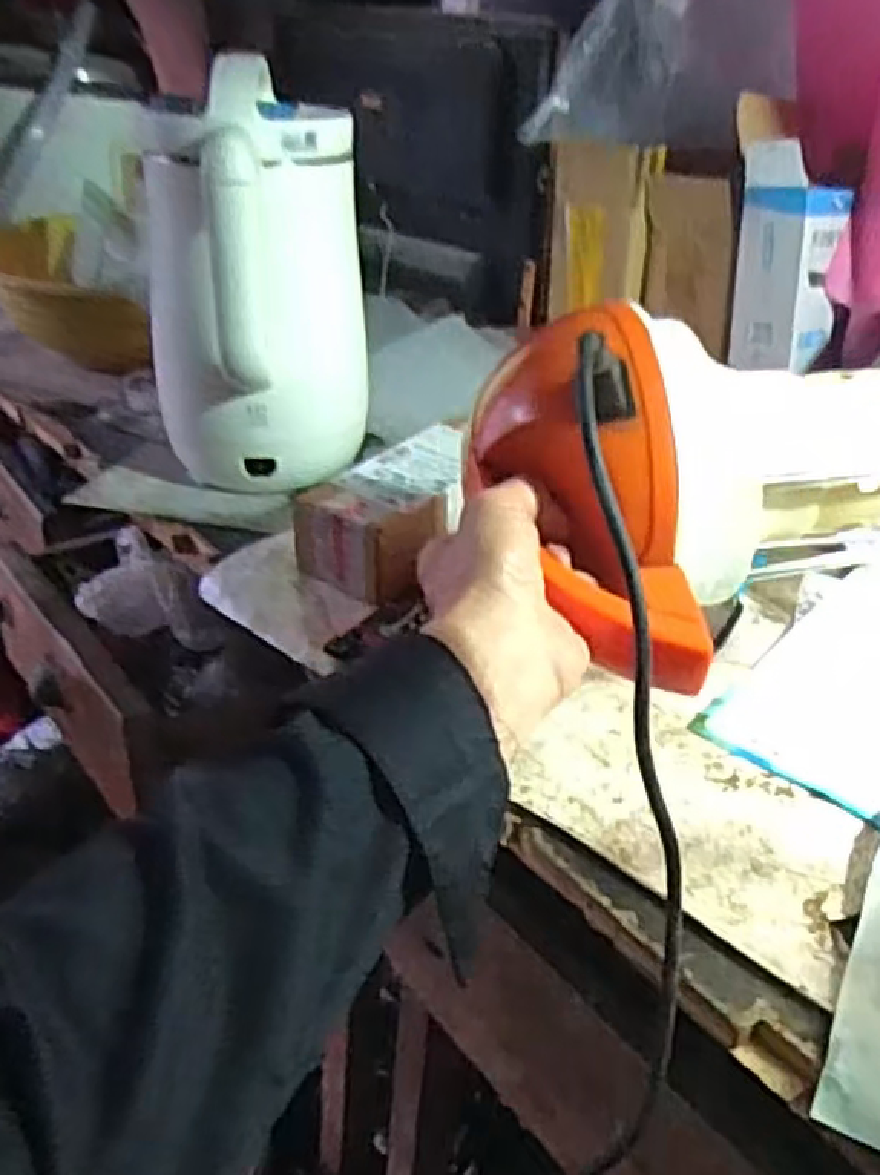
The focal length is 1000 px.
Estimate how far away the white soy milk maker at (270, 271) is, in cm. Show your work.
Edge pixels: (239, 50), (270, 493)
True size ≈ 34.2 cm
Size in pixels = √((270 - 239)² + (493 - 50)²) = 444 px
Depth = focal length · true size / size in pixels = 1000 · 34.2 / 444 = 77.0 cm
